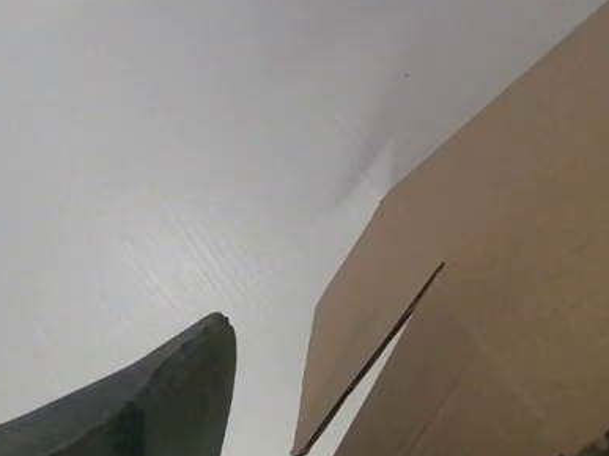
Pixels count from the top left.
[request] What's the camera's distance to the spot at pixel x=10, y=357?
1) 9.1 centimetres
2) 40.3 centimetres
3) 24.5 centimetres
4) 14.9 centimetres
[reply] 2)
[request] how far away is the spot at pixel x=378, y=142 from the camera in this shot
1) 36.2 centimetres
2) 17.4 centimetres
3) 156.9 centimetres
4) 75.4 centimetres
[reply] 1)
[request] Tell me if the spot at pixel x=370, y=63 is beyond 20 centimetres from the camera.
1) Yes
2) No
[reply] 1)
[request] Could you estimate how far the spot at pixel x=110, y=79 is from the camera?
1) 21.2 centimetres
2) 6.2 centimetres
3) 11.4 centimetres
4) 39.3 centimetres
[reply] 4)
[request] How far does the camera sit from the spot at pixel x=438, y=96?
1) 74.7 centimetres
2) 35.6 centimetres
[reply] 2)
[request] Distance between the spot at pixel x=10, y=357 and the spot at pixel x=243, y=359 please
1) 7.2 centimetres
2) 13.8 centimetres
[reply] 2)
